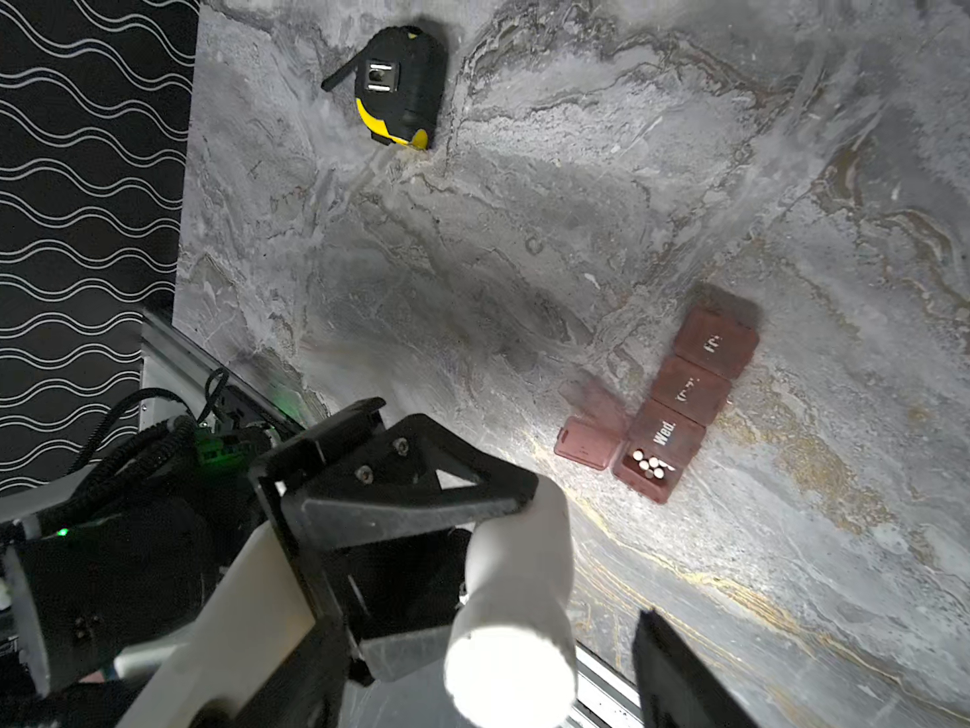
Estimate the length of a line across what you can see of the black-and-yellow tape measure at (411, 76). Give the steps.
Physical size ≈ 7.9 cm
Edges: (365, 124), (442, 45)
Apparent size = √((442 - 365)² + (124 - 45)²) = 110 px
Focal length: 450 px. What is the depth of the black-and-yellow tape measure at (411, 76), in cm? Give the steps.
Distance = focal length · physical size / apparent size = 450 · 7.9 / 110 = 32.3 cm
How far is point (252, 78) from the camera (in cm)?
45.5
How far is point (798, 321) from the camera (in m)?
0.253
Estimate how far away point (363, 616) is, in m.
0.172
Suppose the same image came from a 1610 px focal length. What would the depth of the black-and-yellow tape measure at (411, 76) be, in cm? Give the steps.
Distance = focal length · physical size / apparent size = 1610 · 7.9 / 110 = 115.6 cm
